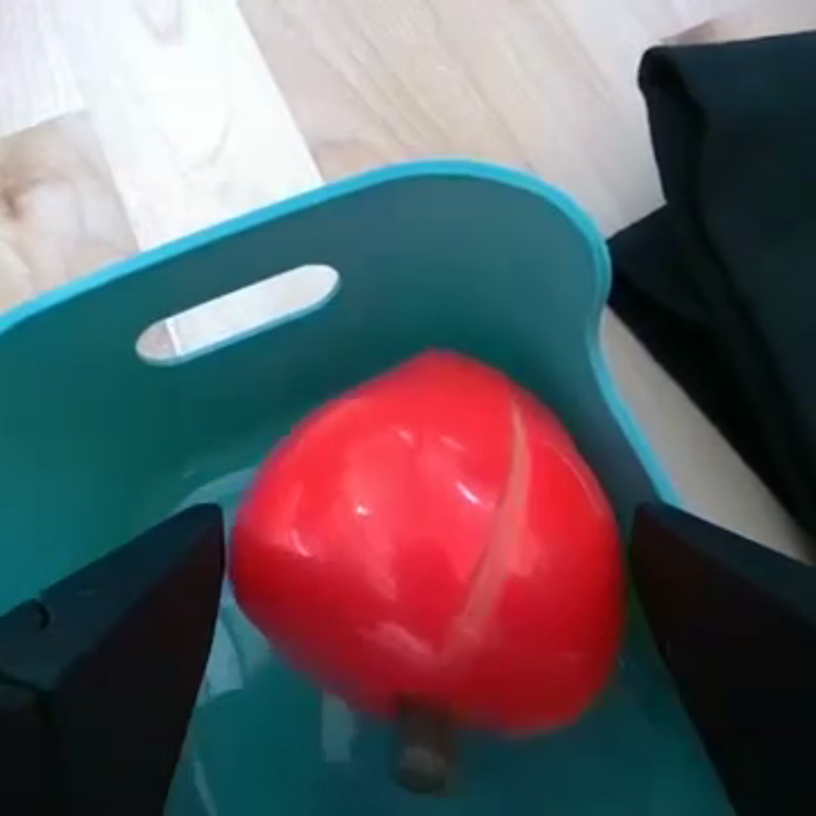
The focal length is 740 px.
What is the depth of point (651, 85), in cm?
13.6
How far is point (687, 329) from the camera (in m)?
0.146
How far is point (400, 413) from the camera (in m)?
0.100
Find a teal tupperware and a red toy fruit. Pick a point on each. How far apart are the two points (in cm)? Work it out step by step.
Teal tupperware: pixel (69, 440), depth ≈ 11.6 cm
Red toy fruit: pixel (431, 581), depth ≈ 9.2 cm
Gap in the image plane ≈ 5.8 cm
Depth gap = 11.6 − 9.2 = 2.4 cm
Distance = √(gap in the image plane² + depth gap²) = √(5.8² + 2.4²) = 6.3 cm
